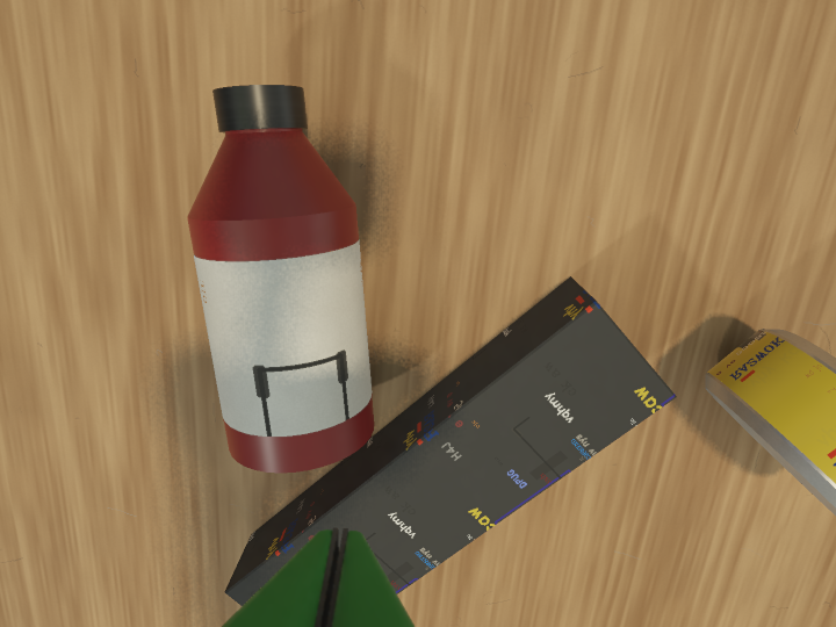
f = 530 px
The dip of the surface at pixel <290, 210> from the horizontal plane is 41°.
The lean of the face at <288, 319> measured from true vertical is 74°.
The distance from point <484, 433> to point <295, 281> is 3.7 inches.
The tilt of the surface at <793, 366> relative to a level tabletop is 73°.
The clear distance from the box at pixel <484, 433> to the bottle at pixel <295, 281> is 0.5 inches.
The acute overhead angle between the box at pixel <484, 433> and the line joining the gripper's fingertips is 44°.
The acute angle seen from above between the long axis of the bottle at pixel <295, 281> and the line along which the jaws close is 85°.
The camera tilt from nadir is 18°.
